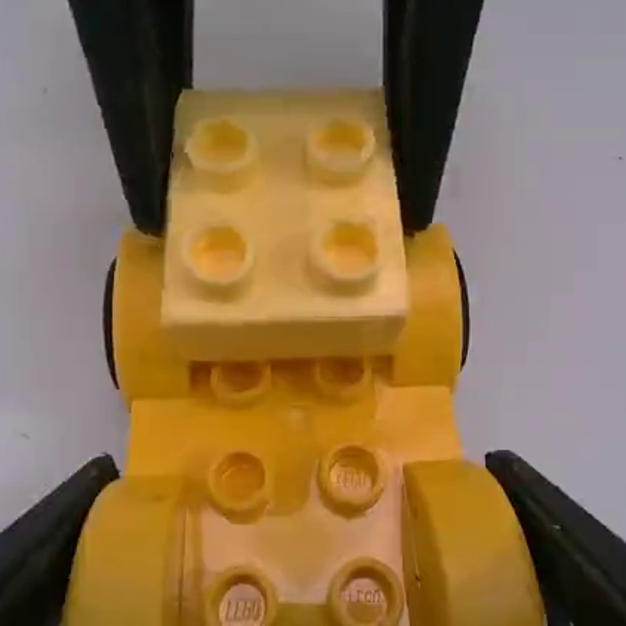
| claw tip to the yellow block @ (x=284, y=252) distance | 0.04 meters. |
